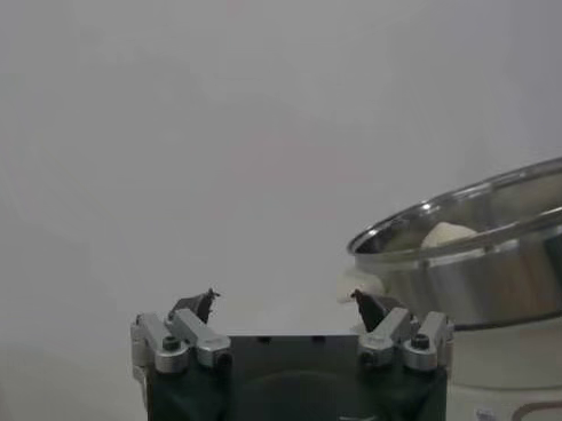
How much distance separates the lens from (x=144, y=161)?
653mm

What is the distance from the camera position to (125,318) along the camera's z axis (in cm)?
64.8

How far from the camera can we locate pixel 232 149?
26.84 inches

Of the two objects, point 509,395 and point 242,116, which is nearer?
point 509,395

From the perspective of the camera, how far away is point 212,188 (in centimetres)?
67.5

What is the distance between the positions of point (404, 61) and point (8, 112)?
72.3cm

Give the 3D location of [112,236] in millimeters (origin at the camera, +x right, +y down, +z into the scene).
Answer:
(-294, 45, 643)

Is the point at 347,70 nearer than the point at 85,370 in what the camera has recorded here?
No

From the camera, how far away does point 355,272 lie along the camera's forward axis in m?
0.395

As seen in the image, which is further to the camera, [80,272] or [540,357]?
[80,272]

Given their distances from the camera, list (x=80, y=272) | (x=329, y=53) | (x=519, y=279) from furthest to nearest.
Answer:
1. (x=329, y=53)
2. (x=80, y=272)
3. (x=519, y=279)

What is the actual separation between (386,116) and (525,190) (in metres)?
0.321

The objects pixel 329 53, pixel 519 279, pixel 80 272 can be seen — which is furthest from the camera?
pixel 329 53

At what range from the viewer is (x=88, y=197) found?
63.5cm

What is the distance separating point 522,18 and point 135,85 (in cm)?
78.1

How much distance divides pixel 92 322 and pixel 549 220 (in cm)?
66.1

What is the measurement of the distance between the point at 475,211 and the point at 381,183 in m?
0.243

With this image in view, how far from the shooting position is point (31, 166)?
2.027ft

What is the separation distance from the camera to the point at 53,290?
62.5 centimetres

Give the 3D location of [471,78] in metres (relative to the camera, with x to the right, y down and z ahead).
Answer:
(0.379, -0.264, 0.765)

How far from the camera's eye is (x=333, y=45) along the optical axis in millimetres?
718

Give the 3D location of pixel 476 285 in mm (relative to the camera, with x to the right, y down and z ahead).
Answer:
(151, 58, 297)

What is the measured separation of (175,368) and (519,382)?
284 millimetres
